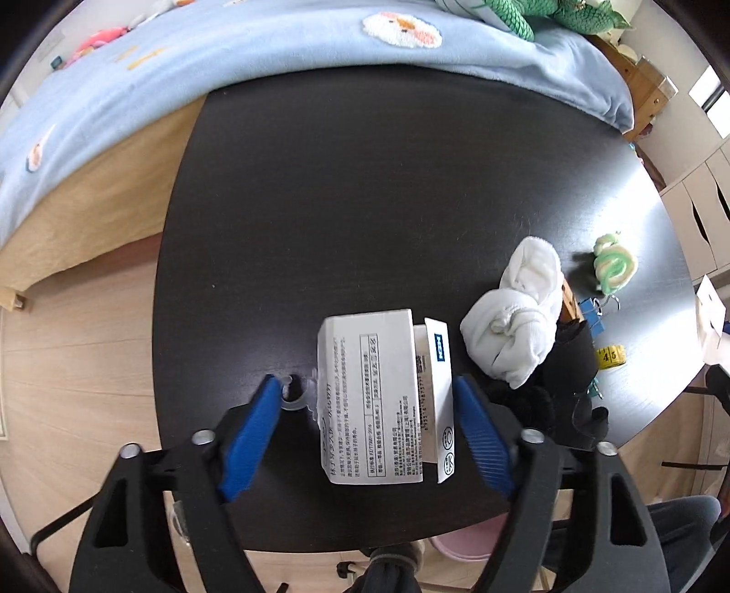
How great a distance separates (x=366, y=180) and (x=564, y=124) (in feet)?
0.89

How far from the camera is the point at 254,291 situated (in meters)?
0.14

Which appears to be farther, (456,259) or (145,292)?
(145,292)

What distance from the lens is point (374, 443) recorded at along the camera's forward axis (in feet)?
0.30

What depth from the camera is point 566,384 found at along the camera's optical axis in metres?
0.12

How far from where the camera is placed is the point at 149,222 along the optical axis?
0.36 m

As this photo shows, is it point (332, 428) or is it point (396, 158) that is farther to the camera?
point (396, 158)

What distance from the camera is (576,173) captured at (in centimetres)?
19.1

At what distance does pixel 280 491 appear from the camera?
0.386 feet

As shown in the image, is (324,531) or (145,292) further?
(145,292)

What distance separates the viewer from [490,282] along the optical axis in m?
0.15

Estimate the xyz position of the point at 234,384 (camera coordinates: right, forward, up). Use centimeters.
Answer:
(-6.9, 12.9, -3.9)

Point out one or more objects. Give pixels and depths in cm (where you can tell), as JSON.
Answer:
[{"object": "white printed box", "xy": [378, 397], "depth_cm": 9.7}, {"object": "green hair tie", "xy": [613, 264]}, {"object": "black table", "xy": [365, 182], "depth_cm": 16.4}]

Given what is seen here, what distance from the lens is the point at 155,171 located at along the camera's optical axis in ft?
0.85

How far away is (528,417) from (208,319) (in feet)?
0.56

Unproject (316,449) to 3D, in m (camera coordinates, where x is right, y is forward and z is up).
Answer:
(-0.026, 0.125, -0.070)

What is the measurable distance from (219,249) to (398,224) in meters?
0.11

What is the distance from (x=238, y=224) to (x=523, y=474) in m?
0.18
